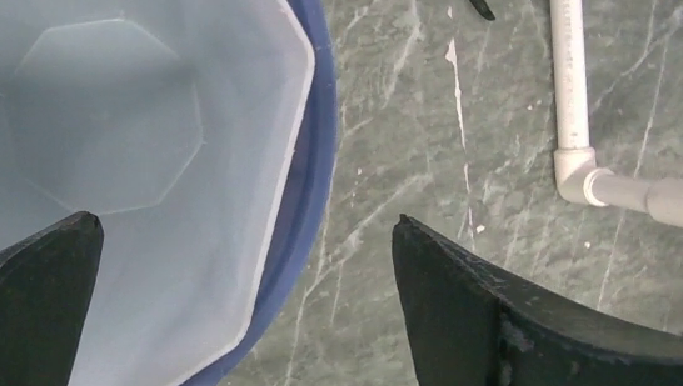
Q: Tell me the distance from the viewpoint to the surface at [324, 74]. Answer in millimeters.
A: Estimated at 182 mm.
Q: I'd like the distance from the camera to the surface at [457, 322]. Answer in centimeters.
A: Estimated at 10.5 cm.
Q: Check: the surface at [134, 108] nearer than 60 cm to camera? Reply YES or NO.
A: YES
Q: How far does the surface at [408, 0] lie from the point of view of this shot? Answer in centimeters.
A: I'd estimate 48.6 cm.
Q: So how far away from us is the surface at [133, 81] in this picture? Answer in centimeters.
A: The depth is 42.8 cm.
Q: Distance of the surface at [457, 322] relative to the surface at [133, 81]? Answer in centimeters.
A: The distance is about 39.5 cm.
